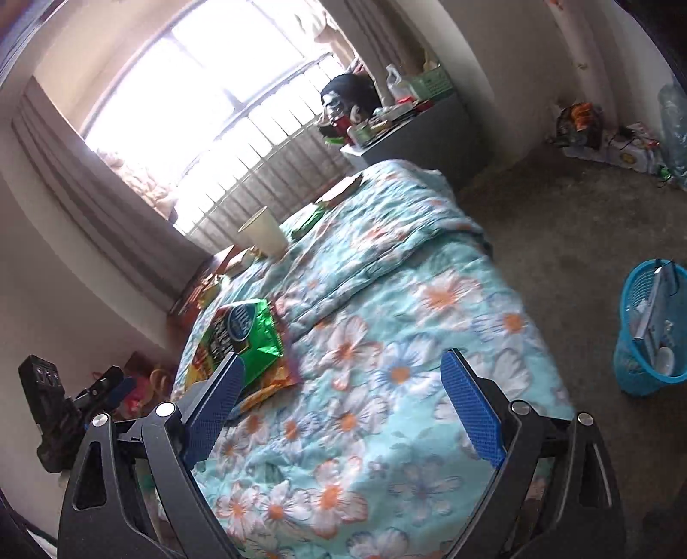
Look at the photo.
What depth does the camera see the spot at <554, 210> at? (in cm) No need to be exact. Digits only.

70

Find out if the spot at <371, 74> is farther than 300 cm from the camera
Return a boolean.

False

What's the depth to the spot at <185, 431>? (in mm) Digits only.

66

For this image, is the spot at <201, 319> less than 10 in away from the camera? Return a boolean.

False

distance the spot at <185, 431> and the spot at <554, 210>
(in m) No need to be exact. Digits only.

1.09

